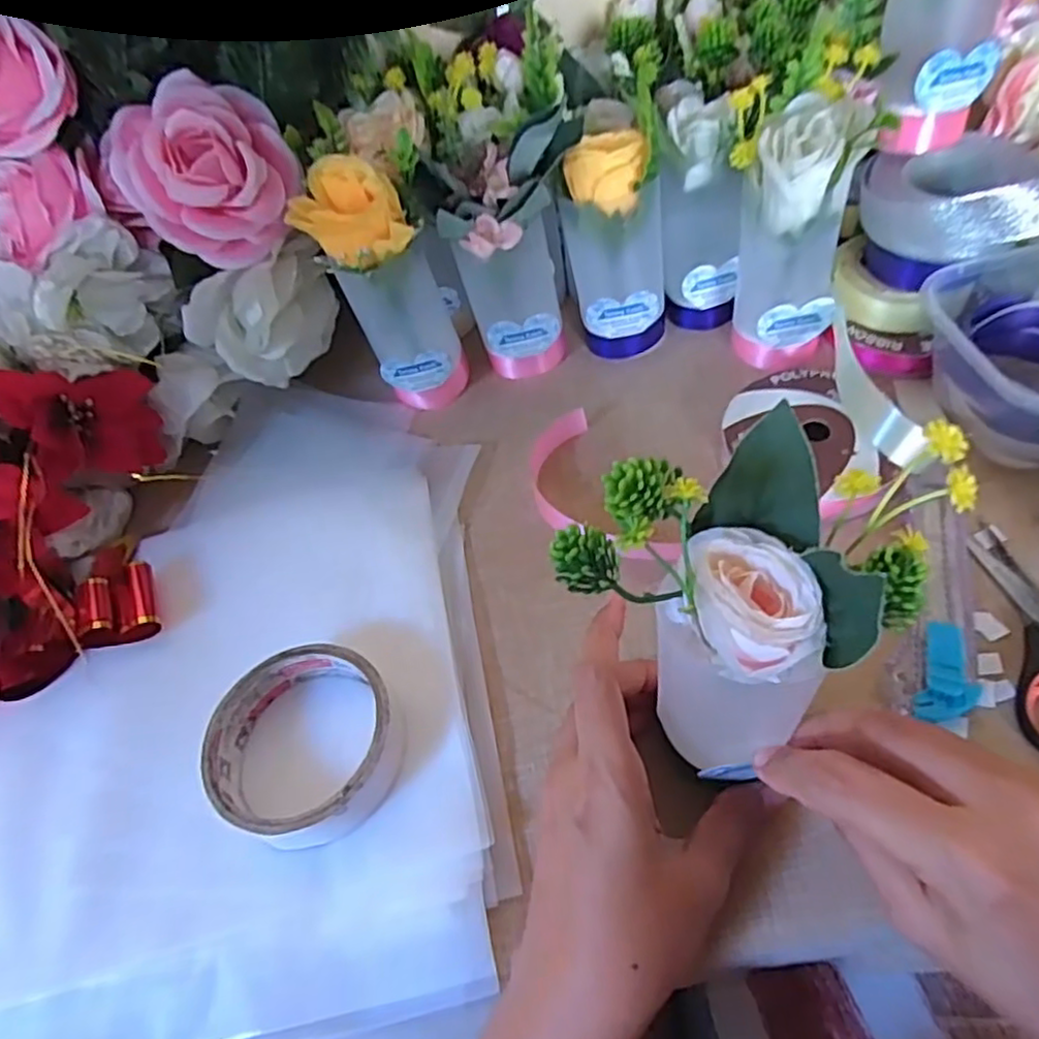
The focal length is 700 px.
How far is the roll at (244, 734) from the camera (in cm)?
31.9
